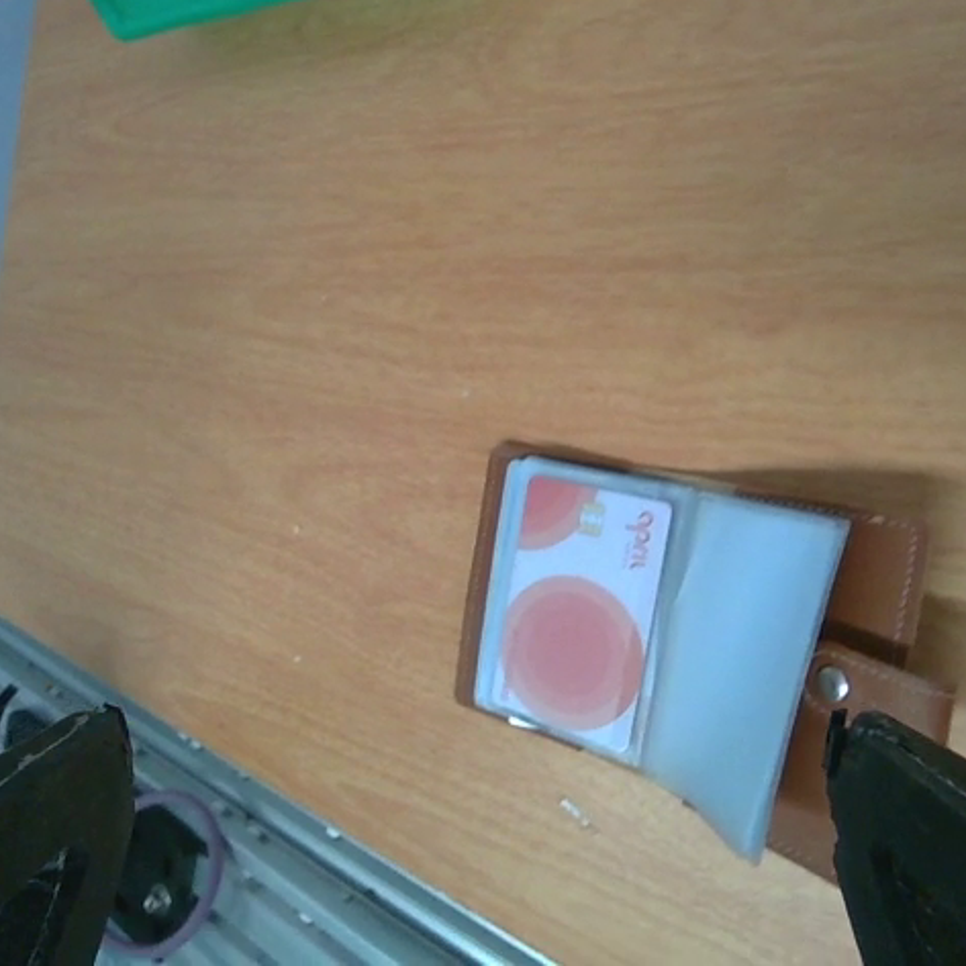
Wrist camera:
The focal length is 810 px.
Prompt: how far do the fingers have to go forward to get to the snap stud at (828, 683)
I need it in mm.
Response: 98 mm forward.

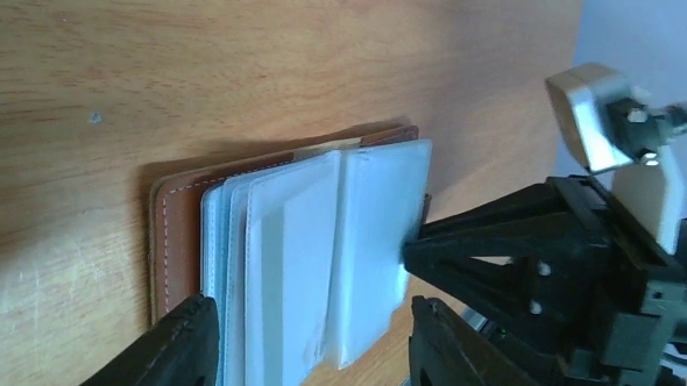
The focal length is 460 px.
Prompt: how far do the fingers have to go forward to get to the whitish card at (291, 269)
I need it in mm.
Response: 56 mm forward.

